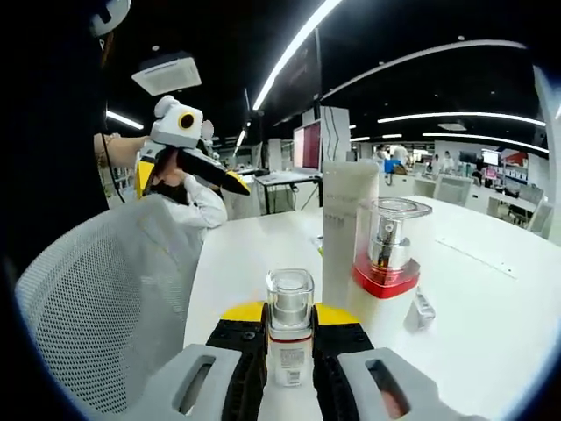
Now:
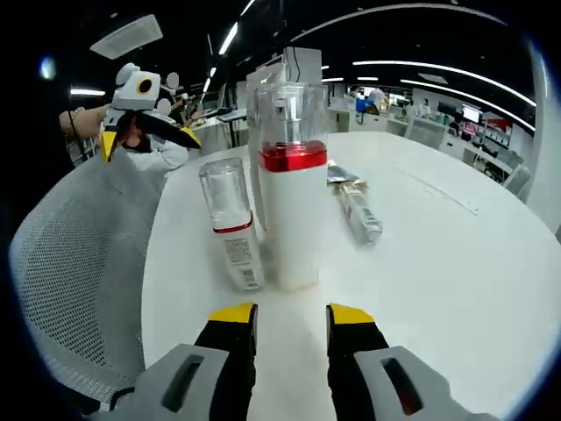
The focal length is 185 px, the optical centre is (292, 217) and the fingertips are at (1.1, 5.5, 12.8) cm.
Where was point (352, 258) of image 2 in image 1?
[408, 346]
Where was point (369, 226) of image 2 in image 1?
[424, 313]
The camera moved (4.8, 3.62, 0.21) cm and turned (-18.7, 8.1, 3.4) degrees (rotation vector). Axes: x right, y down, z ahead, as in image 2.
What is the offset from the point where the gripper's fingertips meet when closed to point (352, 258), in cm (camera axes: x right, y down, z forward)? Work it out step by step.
Same point in image 1: (408, 346)
Lens distortion: too large to triangulate
Estimated depth ≈ 20.1 cm
Right of the camera ≈ 7.0 cm
Down from the camera ≈ 4.6 cm
From the fingertips = (right, down, depth) − fingertips = (7.0, 4.6, 20.1) − (1.1, 5.5, 12.8) = (5.9, -0.9, 7.3) cm
If I closed now, would that point be between the fingertips? no
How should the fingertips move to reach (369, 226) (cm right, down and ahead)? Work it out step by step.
Same point in image 1: (424, 313)
Lens distortion: too large to triangulate
Estimated depth ≈ 20.1 cm
Right of the camera ≈ 9.0 cm
Down from the camera ≈ 1.0 cm
From the fingertips = (right, down, depth) − fingertips = (9.0, 1.0, 20.1) − (1.1, 5.5, 12.8) = (7.9, -4.5, 7.3) cm
If I closed now, would that point be between the fingertips? no
